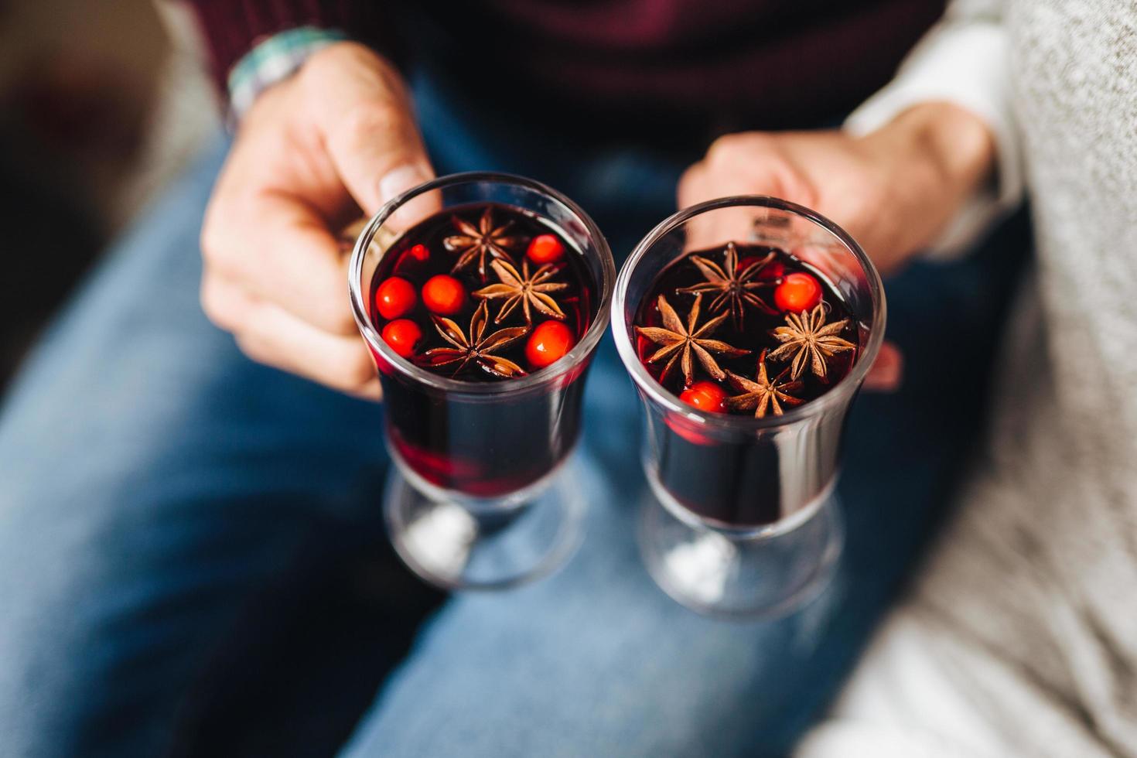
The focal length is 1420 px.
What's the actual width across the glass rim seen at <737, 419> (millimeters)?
75 mm.
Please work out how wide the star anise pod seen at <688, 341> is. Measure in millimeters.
32 mm.
